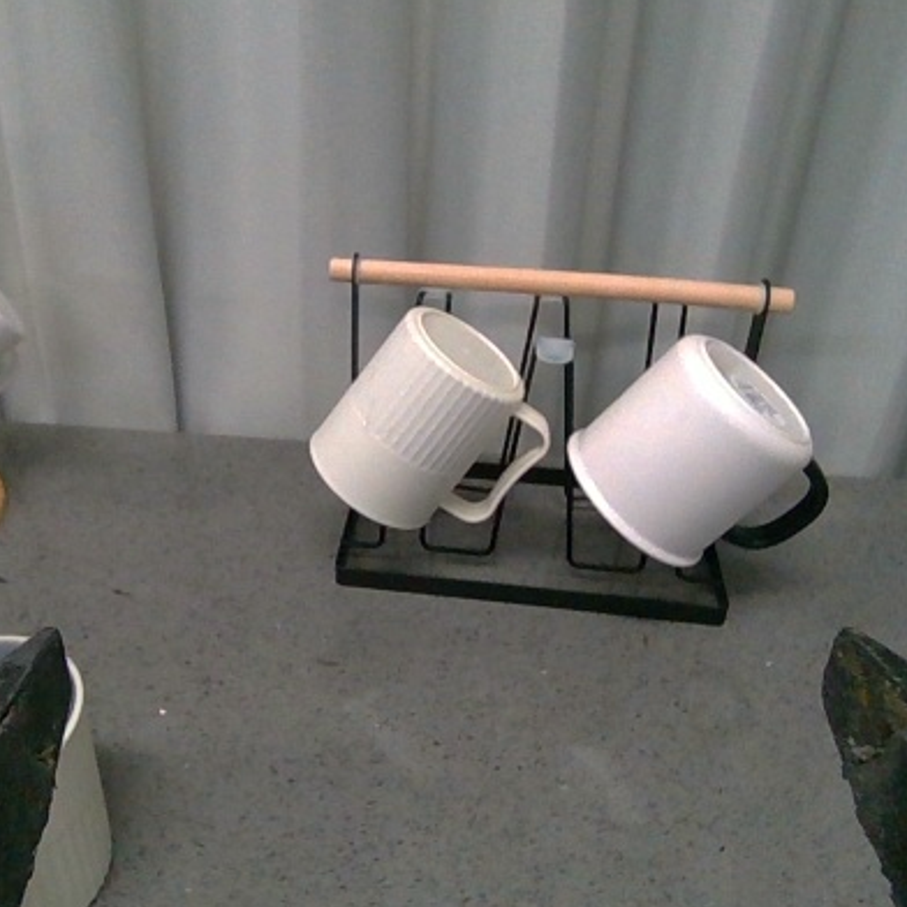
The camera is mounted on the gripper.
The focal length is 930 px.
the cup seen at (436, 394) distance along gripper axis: 0.333 m.
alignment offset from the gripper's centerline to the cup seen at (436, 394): 0.032 m to the right, then 0.137 m down.
